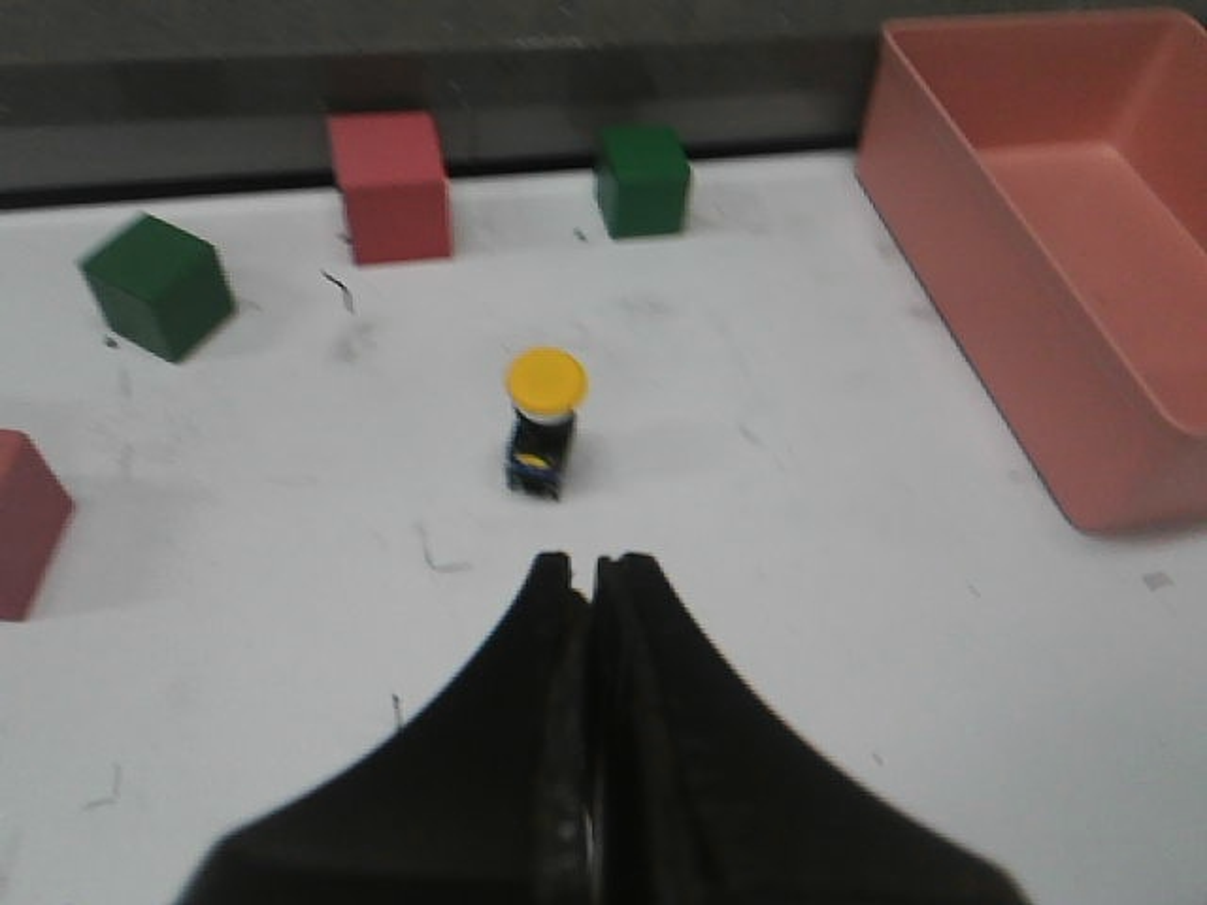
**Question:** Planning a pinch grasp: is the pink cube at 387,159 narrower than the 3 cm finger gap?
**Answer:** no

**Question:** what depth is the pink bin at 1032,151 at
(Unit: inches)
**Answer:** 27.0 in

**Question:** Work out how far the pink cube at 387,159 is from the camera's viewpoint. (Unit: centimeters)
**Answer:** 52.4 cm

